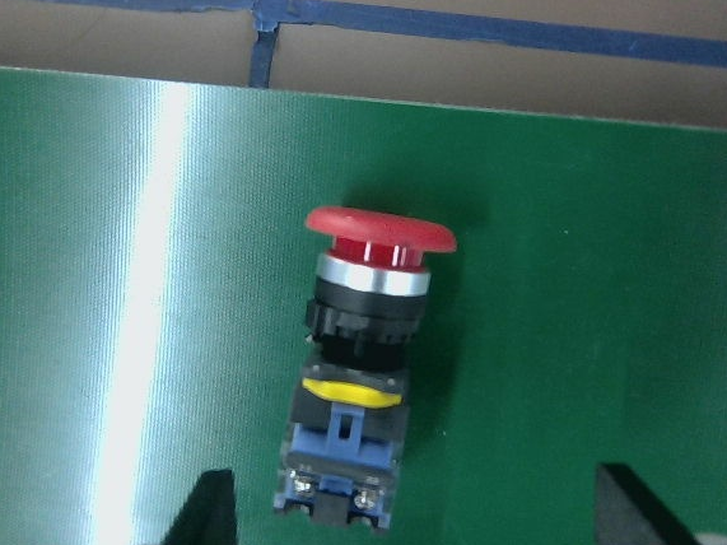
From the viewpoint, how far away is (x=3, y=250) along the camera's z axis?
0.18 m

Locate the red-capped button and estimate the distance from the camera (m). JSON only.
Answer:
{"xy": [377, 233], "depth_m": 0.143}

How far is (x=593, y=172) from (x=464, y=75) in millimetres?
86

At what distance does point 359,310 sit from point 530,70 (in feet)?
0.45

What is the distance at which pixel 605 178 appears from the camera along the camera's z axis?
0.16 metres

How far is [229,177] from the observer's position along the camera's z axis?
172 mm

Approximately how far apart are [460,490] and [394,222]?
3.32 inches

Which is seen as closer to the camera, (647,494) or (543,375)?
(647,494)

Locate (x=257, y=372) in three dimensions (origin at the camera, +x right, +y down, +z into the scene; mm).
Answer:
(-31, 30, 176)

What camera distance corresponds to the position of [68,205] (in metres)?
0.18

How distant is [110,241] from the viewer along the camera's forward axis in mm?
176

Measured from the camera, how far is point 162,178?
0.568 ft

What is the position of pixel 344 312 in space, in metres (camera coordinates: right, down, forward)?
(-0.005, 0.010, 0.147)

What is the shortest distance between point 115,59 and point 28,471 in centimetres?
15.8

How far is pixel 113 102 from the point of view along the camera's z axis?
17.1cm

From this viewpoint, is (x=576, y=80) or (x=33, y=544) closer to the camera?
(x=33, y=544)

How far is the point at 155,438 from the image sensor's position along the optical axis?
180 millimetres
